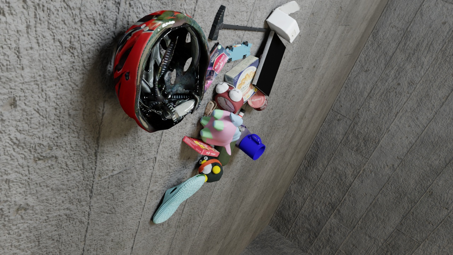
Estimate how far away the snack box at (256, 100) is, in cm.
132.6
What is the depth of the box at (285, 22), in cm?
112.6
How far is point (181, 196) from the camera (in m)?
1.175
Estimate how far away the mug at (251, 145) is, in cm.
139.9
